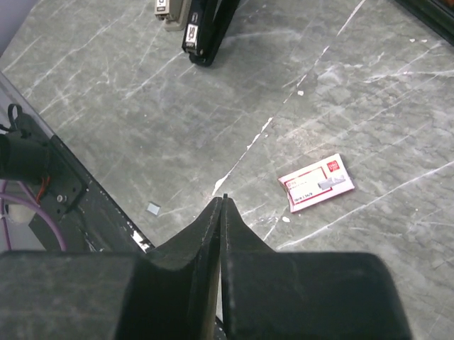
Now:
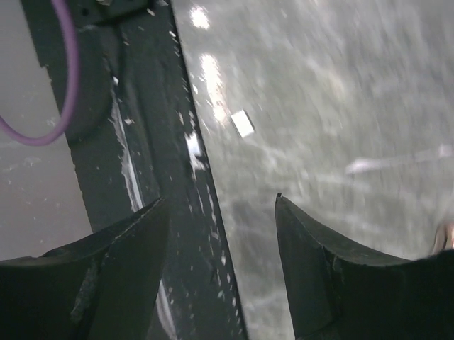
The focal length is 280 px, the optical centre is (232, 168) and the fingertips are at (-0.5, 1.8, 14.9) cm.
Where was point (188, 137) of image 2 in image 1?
[132, 235]
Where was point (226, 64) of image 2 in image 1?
[131, 187]
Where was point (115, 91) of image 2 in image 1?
[88, 239]
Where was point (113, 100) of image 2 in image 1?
[88, 244]
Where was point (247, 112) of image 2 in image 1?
[152, 201]
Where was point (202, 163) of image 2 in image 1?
[147, 244]
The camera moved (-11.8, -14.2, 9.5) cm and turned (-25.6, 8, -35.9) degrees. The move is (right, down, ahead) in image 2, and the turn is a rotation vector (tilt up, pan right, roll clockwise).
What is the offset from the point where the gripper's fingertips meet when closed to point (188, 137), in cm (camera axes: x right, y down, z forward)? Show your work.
Match in image 1: (132, 235)
Lens distortion: small
Without the rotation = (132, 235) rotated by (25.6, -8, 35.9) degrees = (99, 22)
Disparity in y = 22 - 137 = -115 px
Pixels from centre = 22 - 168 = -146 px
Depth = (focal length * move down - pixels from centre * move ahead) / disparity = (280 * (-14.2) - (-146) * 9.5) / (-115) = (-3976 - (-1387)) / (-115) = -2589 / (-115) = 22.5 cm
Right of the camera = (x - centre x) * depth / focal length = (188 - 232) * 22.5 / 280 = -3.5 cm
Down from the camera = (y - centre y) * depth / focal length = (137 - 168) * 22.5 / 280 = -2.5 cm
From the fingertips = (right, down, depth) - fingertips = (-3.5, -2.5, 22.5) - (-0.5, 1.8, 14.9) = (-3.0, -4.3, 7.6) cm
Between the fingers? no
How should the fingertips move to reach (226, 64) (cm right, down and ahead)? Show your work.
Match in image 1: (131, 187)
Lens distortion: small
Without the rotation = (131, 187) rotated by (25.6, -8, 35.9) degrees = (123, -31)
Disparity in x = 123 - 226 = -103 px
Pixels from centre = 123 - 232 = -109 px
Depth = (focal length * move right - pixels from centre * move ahead) / disparity = (280 * (-11.8) - (-109) * 9.5) / (-103) = (-3304 - (-1035.5)) / (-103) = -2268.5 / (-103) = 22.0 cm
Right of the camera = (x - centre x) * depth / focal length = (226 - 232) * 22.0 / 280 = -0.5 cm
Down from the camera = (y - centre y) * depth / focal length = (64 - 168) * 22.0 / 280 = -8.2 cm
From the fingertips = (right, down, depth) - fingertips = (-0.5, -8.2, 22.0) - (-0.5, 1.8, 14.9) = (0.0, -10.0, 7.1) cm
Between the fingers? no
